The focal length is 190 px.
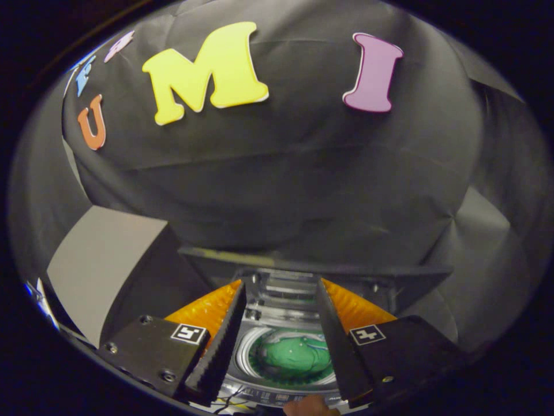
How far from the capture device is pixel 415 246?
54.2cm

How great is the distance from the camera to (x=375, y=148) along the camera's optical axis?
0.476 m

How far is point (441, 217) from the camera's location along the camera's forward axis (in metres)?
0.423

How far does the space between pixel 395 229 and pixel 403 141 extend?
386 millimetres

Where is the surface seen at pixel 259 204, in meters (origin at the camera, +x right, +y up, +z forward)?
(-0.066, 0.014, 0.699)

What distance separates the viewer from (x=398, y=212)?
579 mm

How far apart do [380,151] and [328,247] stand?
1.806 feet

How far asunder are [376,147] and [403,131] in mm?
111

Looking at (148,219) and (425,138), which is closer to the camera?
(148,219)

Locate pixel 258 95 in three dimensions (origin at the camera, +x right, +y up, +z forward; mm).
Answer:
(-49, 313, 368)

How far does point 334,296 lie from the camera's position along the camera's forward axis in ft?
0.380

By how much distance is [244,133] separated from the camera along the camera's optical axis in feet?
1.550

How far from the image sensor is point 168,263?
26.5cm

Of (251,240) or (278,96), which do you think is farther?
(251,240)

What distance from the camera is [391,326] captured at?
0.060 meters

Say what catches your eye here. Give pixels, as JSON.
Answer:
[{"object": "small washing machine", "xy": [286, 323]}, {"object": "round drum", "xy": [257, 357]}]

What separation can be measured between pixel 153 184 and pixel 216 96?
0.507 metres

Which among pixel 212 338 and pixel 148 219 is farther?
pixel 148 219
